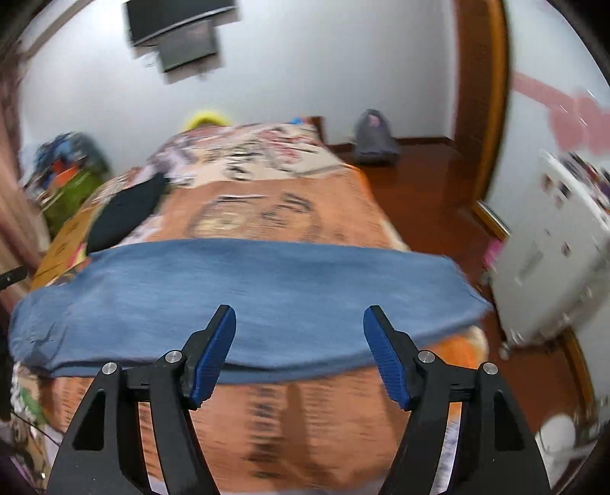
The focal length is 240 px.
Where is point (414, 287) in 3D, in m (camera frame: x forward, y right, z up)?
(0.248, 0.136, -0.040)

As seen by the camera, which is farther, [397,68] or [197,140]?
[397,68]

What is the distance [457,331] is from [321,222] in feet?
0.89

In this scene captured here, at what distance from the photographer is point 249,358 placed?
18.3cm

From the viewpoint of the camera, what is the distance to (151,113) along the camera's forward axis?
1212mm

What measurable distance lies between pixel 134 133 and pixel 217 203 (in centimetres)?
154.3

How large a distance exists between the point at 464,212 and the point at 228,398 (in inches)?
57.43

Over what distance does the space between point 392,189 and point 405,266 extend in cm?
122.8

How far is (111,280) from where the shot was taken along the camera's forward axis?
10.04 inches

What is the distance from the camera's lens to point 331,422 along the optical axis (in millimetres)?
157

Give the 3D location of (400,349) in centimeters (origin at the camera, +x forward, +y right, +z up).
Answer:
(7.5, 3.7, -3.5)

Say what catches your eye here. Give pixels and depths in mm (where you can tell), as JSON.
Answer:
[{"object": "grey bag", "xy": [374, 137], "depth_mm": 1433}, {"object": "white cabinet", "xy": [552, 259]}]

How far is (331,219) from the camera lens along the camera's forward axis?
1.314 feet

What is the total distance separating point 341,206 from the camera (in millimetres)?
427

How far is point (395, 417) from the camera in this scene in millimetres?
158

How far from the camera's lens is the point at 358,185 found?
0.48 metres

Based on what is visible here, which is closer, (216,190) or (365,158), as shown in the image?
(216,190)

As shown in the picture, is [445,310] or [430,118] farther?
[430,118]
